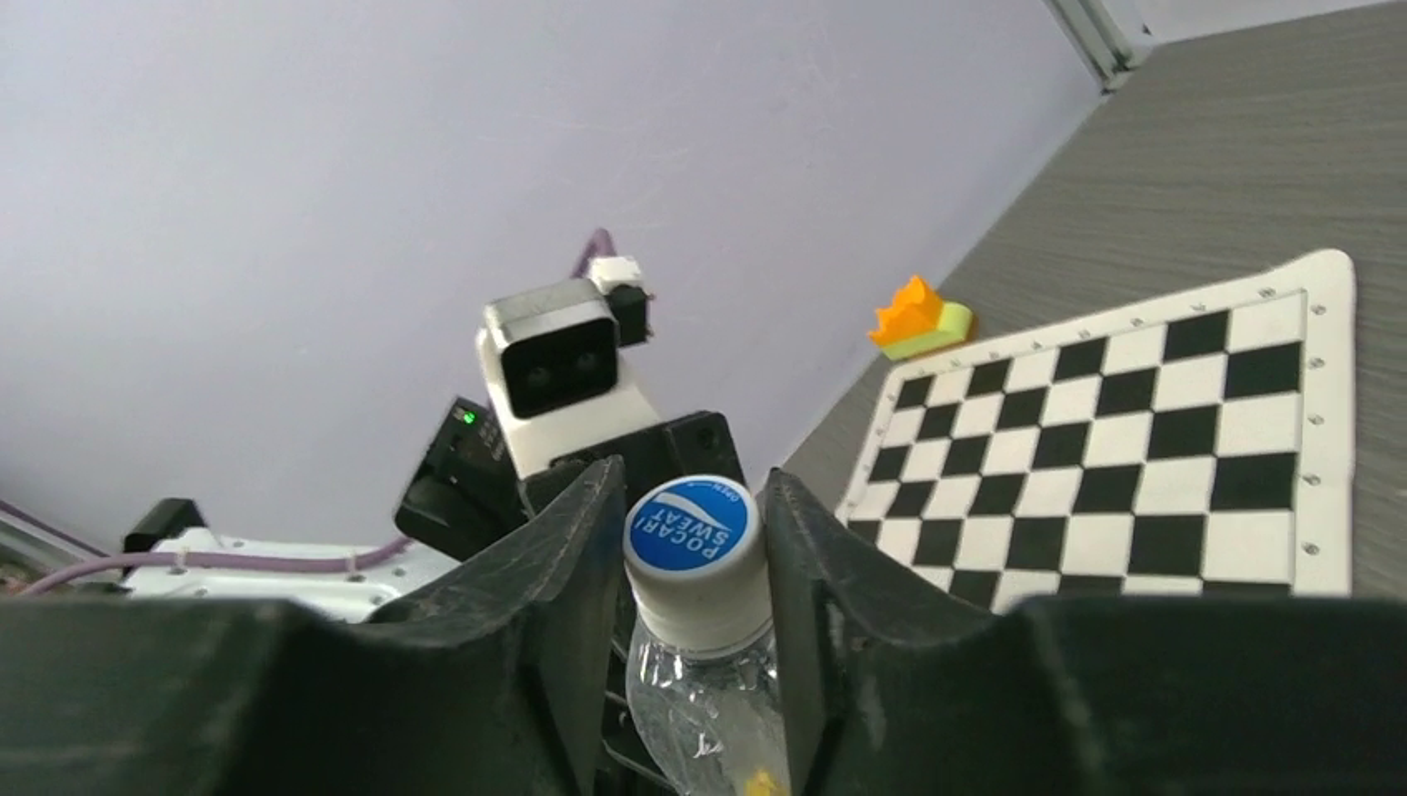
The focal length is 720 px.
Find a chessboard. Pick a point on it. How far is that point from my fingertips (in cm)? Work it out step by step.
Where the fingertips would meet: pixel (692, 481), depth: about 14.9 cm
Chessboard: pixel (1105, 455), depth: about 43.9 cm
Ahead = object depth - fingertip depth = 43.9 - 14.9 = 29.0 cm
Right of the fingertips: about 24.8 cm
Down from the fingertips: about 1.7 cm
Total distance = sqrt(ahead^2 + right^2 + down^2) = sqrt(29.0^2 + 24.8^2 + 1.7^2) = 38.2 cm
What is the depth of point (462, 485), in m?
0.310
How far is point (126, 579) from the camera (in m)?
0.376
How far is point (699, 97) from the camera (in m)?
0.668
